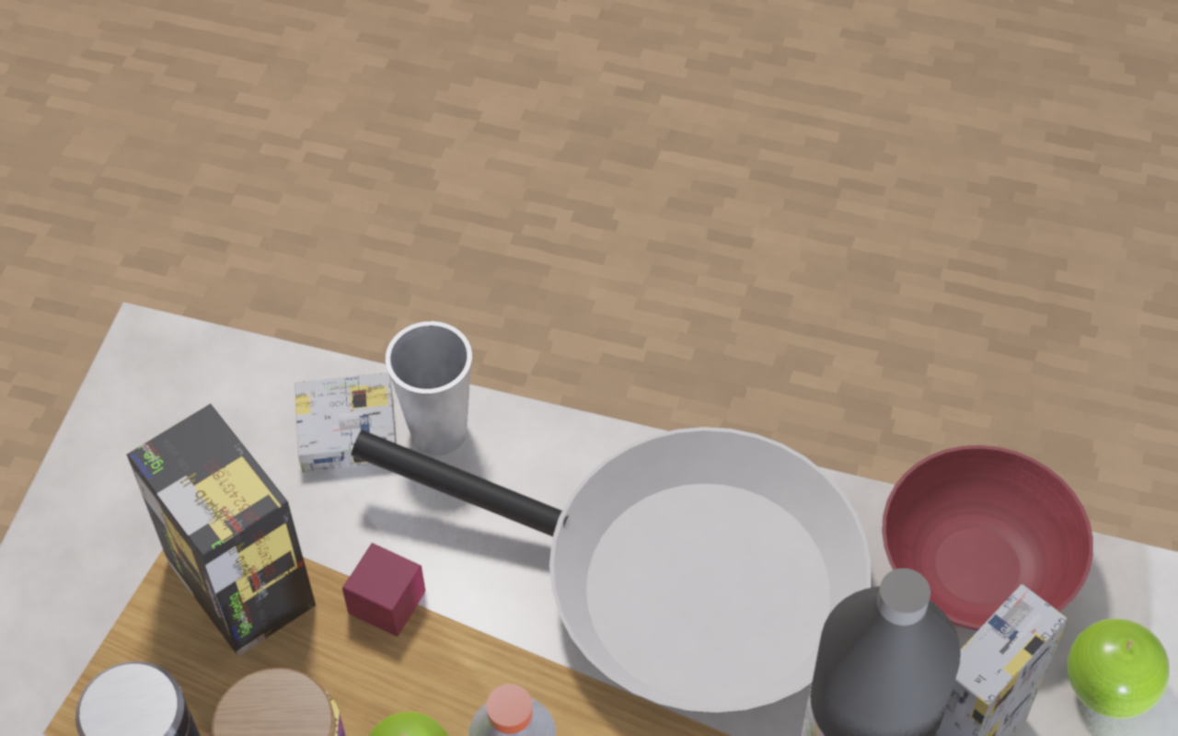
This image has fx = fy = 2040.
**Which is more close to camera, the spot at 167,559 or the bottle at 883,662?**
The bottle at 883,662.

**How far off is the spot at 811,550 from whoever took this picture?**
About 1.58 metres.

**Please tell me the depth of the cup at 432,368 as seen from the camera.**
About 1.61 metres.

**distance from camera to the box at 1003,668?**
About 1.34 metres.

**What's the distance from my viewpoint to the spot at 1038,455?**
About 2.63 metres.

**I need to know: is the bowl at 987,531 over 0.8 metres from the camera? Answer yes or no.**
Yes.

